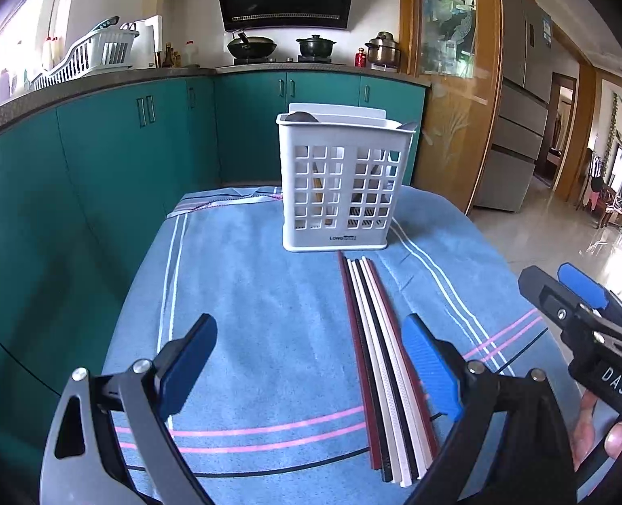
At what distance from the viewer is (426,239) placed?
33.6 cm

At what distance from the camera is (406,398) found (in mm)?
167

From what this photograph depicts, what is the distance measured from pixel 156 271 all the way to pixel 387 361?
0.280 metres

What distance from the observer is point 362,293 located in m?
0.257

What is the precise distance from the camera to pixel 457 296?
0.844 ft

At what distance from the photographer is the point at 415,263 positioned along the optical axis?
0.297 m

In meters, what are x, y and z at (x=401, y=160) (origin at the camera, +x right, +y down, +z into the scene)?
(0.098, -0.098, 0.242)

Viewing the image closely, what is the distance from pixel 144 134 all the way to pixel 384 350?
0.856 metres

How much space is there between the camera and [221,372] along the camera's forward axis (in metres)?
0.184

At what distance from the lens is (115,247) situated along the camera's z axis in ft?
1.720

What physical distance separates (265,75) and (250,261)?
4.248 ft

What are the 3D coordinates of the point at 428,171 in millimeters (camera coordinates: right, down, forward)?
(719, -489, 1345)

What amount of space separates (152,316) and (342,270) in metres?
0.219

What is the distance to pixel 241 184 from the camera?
5.045 feet

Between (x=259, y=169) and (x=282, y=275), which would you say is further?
(x=259, y=169)

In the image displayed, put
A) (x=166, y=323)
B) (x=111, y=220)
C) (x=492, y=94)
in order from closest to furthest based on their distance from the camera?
(x=166, y=323) < (x=111, y=220) < (x=492, y=94)

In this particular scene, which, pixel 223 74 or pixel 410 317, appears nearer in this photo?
pixel 410 317

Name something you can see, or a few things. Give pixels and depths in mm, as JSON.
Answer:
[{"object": "blue towel", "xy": [268, 314], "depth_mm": 237}, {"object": "white utensil basket", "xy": [341, 184], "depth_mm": 257}]
